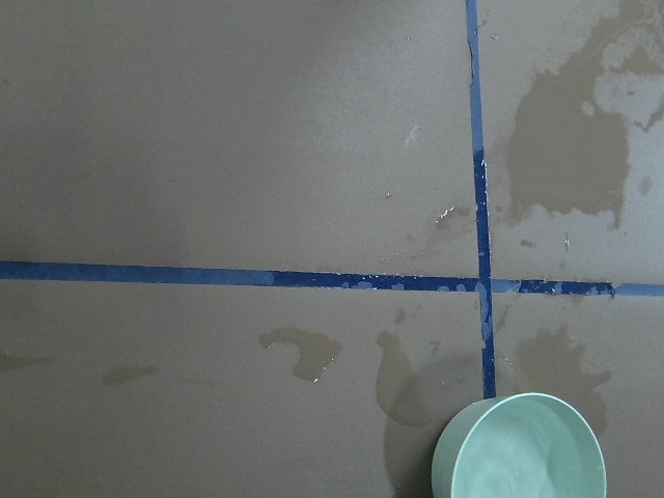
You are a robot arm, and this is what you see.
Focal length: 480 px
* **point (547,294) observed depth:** 377 millimetres
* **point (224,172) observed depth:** 307 millimetres
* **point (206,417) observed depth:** 286 millimetres
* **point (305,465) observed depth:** 301 millimetres
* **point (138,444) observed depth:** 272 millimetres
